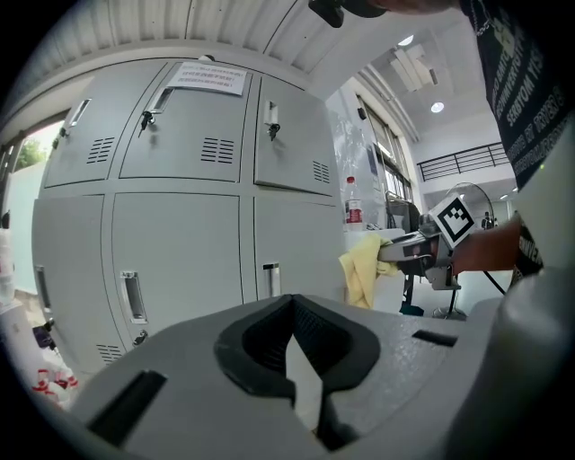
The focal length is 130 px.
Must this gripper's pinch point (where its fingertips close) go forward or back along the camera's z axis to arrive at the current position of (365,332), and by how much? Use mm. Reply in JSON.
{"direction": "back", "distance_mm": 58}

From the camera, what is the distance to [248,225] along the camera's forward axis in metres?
0.28

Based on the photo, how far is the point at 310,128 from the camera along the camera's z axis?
1.272ft

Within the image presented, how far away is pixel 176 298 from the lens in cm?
19.9

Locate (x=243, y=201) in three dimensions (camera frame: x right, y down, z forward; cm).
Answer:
(-9.6, -5.9, 28.0)

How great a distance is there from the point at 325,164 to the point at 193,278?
470 mm

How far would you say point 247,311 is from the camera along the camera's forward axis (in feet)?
0.26

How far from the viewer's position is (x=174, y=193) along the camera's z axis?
21.1 centimetres

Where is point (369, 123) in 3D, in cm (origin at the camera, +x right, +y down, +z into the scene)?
(188.9, -247.1, 241.0)

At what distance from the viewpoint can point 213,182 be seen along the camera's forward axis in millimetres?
250

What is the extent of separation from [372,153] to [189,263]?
7.321 ft

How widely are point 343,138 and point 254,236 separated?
27.68 inches

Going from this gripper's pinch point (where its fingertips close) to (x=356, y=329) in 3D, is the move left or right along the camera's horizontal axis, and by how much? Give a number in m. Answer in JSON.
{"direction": "right", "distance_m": 0.027}

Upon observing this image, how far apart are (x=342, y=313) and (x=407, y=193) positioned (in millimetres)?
5148

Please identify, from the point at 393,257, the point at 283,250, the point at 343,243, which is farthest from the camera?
the point at 343,243

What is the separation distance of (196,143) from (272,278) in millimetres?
350

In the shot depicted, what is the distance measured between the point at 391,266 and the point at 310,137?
0.42 metres

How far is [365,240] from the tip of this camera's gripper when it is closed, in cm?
20.4

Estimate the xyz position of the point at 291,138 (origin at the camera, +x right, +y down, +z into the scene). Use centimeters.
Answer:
(0.8, -25.6, 34.2)

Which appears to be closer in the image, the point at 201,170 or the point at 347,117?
the point at 201,170

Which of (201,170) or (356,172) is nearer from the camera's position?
(201,170)

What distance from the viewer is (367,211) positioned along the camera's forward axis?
657mm

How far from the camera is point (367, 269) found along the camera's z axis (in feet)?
0.74

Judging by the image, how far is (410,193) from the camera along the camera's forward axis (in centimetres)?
366.3

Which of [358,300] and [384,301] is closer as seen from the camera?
[358,300]

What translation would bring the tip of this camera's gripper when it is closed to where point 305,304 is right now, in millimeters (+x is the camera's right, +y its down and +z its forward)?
(5, 1, -19)

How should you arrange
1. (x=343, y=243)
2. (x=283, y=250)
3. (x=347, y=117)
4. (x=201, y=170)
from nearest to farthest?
1. (x=201, y=170)
2. (x=283, y=250)
3. (x=343, y=243)
4. (x=347, y=117)
